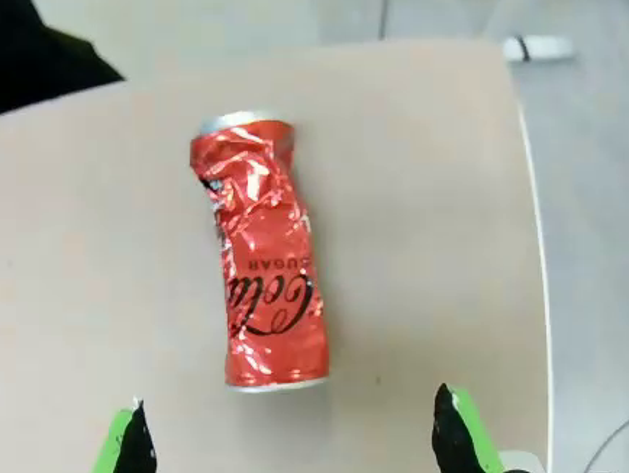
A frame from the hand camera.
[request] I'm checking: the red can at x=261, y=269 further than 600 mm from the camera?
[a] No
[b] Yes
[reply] [a] No
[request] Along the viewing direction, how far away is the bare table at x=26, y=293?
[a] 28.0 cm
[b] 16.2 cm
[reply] [a] 28.0 cm
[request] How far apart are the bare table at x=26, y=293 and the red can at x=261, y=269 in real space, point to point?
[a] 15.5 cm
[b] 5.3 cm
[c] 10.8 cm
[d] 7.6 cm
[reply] [a] 15.5 cm
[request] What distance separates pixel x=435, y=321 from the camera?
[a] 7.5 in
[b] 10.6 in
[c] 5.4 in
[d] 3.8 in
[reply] [b] 10.6 in
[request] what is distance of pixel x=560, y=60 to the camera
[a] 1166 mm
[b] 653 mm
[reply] [a] 1166 mm
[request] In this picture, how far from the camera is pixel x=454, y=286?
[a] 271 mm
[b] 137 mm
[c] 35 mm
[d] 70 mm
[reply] [a] 271 mm
